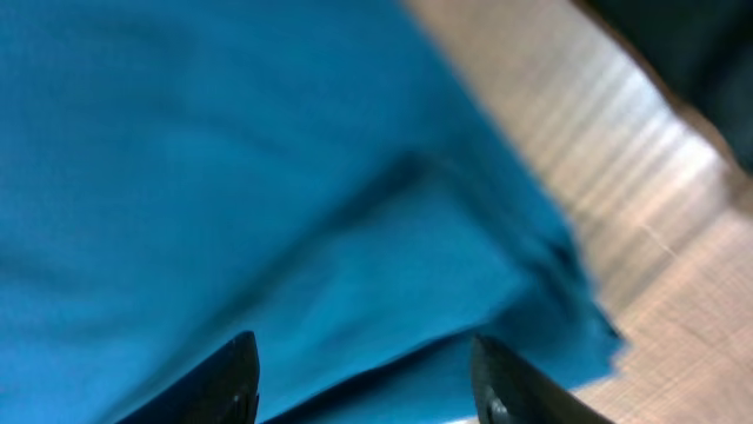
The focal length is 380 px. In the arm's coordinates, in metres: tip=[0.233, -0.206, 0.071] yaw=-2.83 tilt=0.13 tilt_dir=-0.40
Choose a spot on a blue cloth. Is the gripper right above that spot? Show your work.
Blue cloth: at (265, 183)
Spot straight below the gripper: (390, 237)
Offset right in the image ≈ -0.053 m
Offset up in the image ≈ 0.022 m
Image right, in the arm's axes = (cos(yaw), sin(yaw)) = (cos(-2.83), sin(-2.83)) = (-0.952, -0.307)
Image up, in the arm's axes = (-sin(yaw), cos(yaw)) = (0.307, -0.952)
Move = offset right × image right + offset up × image up = -0.053 × (-0.952, -0.307) + 0.022 × (0.307, -0.952) = (0.057, -0.005) m
Target = tip + move = (0.233, -0.206) + (0.057, -0.005) = (0.290, -0.211) m
Length of the move = √(0.057² + (-0.005)²) = 0.057 m
Lined up (within 0.02 m)? 0.057 ≥ 0.02, so no
